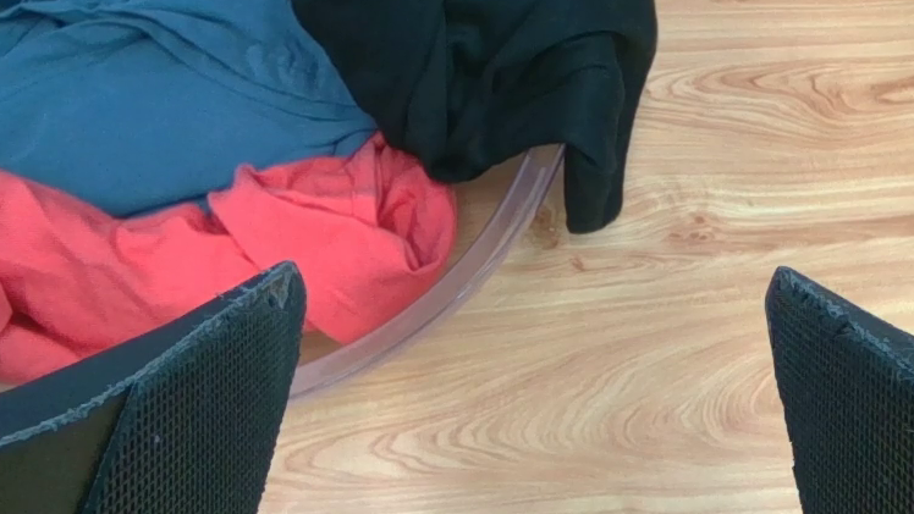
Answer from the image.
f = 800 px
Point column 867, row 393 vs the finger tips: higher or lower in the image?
Lower.

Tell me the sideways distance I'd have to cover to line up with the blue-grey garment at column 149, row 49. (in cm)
left 20.7

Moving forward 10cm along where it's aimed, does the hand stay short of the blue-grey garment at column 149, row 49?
Yes.

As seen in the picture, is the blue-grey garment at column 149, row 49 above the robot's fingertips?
Yes.

